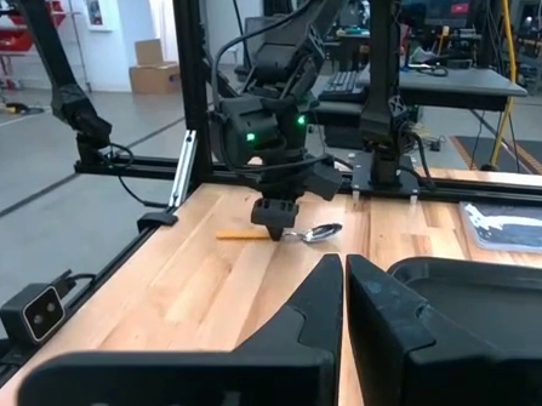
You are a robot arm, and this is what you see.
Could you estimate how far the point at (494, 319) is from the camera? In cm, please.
Roughly 43.1 cm.

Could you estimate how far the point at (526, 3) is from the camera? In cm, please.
Roughly 417.8 cm.

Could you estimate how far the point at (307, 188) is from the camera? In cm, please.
Roughly 55.8 cm.

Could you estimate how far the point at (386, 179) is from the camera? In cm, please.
Roughly 73.4 cm.

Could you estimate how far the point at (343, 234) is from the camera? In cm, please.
Roughly 61.2 cm.

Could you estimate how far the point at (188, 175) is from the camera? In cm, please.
Roughly 74.2 cm.

